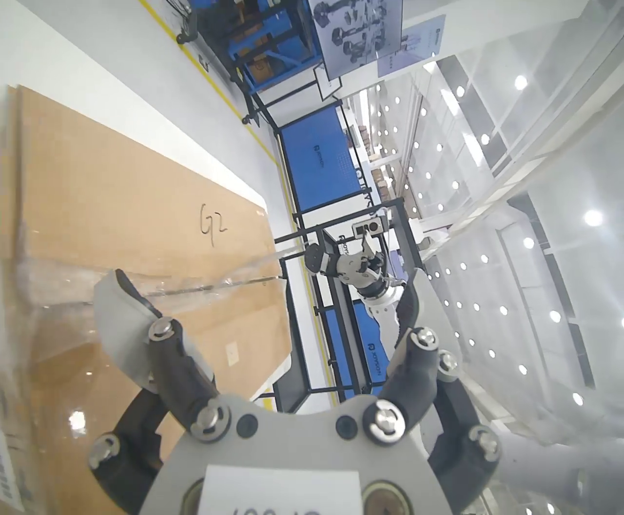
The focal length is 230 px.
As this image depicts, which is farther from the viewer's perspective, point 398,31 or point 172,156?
point 398,31

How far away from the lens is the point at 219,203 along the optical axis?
0.26 m

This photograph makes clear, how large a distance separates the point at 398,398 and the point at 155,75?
2063mm

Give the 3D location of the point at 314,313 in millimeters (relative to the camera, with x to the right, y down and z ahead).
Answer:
(216, 703, 3156)

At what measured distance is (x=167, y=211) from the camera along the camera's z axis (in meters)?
0.18

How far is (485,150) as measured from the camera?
13.296 ft

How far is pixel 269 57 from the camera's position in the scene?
8.735 ft

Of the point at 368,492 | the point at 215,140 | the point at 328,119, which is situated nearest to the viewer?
the point at 368,492

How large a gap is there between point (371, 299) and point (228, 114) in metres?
2.55

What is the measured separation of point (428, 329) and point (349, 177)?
11.415 ft

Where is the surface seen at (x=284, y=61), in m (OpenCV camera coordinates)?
(-0.158, -2.397, 2.693)

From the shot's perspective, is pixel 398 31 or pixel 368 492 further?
pixel 398 31

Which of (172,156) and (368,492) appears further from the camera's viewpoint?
(172,156)

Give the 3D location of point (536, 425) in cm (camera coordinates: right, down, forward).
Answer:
(416.1, 284.6, 361.9)

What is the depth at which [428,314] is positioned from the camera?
3.62 inches

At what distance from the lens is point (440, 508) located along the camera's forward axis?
43 millimetres

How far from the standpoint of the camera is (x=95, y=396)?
0.11m

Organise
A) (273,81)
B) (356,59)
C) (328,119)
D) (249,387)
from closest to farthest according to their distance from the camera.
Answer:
(249,387) → (356,59) → (273,81) → (328,119)

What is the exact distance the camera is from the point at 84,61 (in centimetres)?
30.0

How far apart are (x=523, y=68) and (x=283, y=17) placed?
3768 millimetres

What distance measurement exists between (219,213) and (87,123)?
0.439 ft

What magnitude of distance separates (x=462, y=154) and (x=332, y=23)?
3617 millimetres

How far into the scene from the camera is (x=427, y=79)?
4068 millimetres
